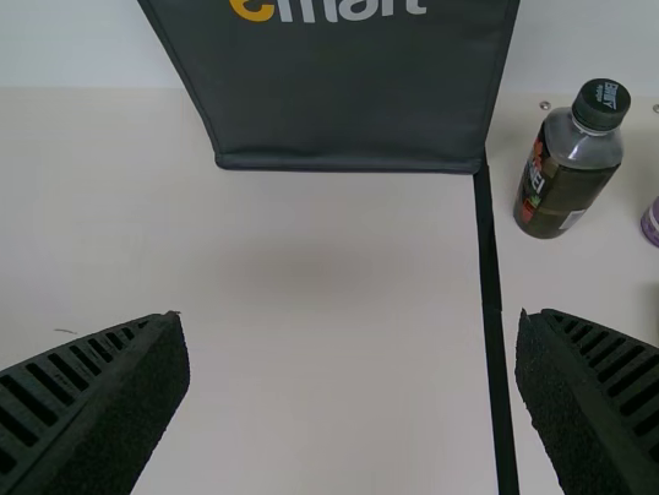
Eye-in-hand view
1. Let's figure out how wide the bottle seen at (575, 158) is. [centimetres]
~7.2 centimetres
